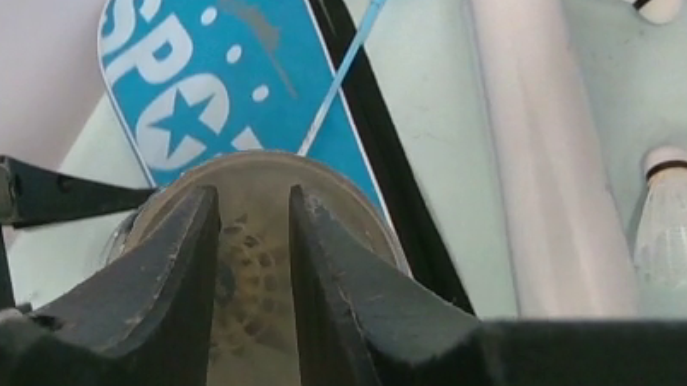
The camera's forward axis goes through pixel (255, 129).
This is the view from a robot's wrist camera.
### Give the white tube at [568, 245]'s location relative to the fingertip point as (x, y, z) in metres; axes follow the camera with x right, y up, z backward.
[0.176, -0.048, -0.221]

